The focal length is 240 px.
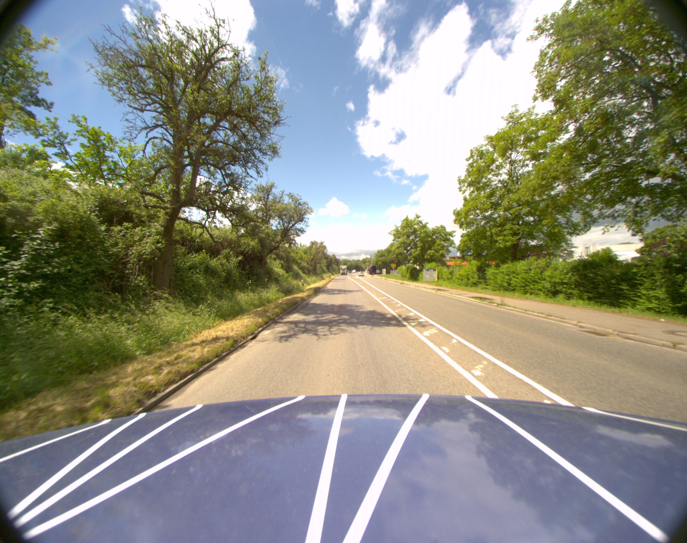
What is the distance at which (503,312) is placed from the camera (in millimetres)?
9572

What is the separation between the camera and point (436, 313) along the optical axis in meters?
9.20

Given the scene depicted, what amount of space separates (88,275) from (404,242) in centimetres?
3303

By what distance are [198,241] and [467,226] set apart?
1741cm

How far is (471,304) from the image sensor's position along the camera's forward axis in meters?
11.8

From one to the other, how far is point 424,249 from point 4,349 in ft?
116

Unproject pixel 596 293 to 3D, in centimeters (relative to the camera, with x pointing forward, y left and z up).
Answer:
(1000, -1042, -80)

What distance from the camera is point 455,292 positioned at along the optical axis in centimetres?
1760

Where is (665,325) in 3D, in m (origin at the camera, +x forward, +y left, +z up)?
(6.67, -8.86, -1.42)

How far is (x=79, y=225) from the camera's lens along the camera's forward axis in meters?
6.12

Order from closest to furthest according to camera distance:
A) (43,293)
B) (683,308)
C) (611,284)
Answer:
(43,293) → (683,308) → (611,284)

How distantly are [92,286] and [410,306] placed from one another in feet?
37.7

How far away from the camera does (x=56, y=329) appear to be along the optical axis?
553cm

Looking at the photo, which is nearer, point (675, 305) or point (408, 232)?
point (675, 305)

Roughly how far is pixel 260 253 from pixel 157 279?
32.2 feet

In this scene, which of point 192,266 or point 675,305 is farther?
point 192,266

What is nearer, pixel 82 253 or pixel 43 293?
pixel 43 293

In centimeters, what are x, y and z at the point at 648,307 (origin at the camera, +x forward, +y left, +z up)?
(812, -1022, -113)

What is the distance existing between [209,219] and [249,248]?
4.58 meters

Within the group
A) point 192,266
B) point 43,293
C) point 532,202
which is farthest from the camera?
point 532,202

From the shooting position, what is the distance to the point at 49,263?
6.30 m

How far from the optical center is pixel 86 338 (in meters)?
4.84

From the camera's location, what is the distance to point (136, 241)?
850cm
